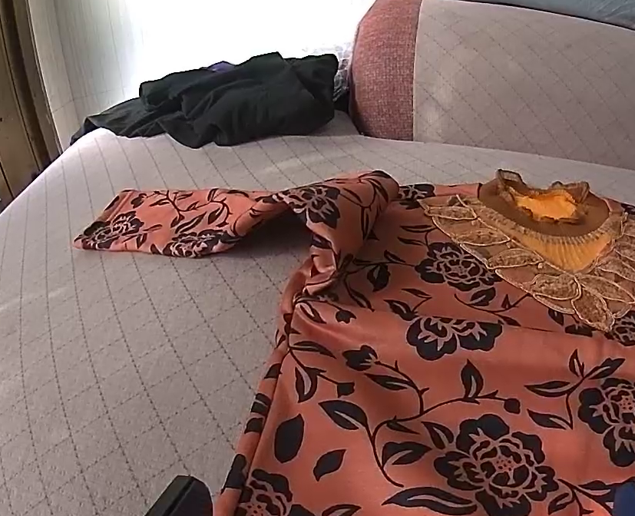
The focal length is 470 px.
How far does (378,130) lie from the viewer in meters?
0.712

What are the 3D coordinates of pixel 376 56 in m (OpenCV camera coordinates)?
(0.077, -0.315, 0.683)

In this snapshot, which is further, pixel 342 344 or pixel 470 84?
pixel 470 84

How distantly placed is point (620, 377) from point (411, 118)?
0.511m

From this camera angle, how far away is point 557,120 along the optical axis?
621mm

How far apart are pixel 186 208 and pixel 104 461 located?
1.023ft

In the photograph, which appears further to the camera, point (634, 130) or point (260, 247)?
point (634, 130)

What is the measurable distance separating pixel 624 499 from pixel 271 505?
202 mm

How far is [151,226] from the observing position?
50.2 centimetres

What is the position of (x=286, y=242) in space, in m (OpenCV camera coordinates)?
(-0.031, -0.016, 0.461)

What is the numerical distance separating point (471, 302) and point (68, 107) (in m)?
1.228

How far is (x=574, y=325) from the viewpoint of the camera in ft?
1.087

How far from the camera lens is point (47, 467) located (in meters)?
0.269

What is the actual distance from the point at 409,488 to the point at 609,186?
1.652 feet

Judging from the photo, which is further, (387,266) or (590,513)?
(387,266)

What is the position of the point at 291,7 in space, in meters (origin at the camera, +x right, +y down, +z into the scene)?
(-0.079, -0.537, 0.909)

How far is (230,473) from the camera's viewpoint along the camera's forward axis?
9.89 inches

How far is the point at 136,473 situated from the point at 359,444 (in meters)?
0.146

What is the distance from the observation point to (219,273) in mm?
430

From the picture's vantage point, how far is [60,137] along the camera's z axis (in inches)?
44.38

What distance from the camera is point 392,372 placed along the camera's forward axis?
305 mm

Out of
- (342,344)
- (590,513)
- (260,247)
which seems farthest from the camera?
(260,247)

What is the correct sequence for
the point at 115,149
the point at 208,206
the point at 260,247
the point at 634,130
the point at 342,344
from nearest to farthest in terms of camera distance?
the point at 342,344
the point at 260,247
the point at 208,206
the point at 634,130
the point at 115,149
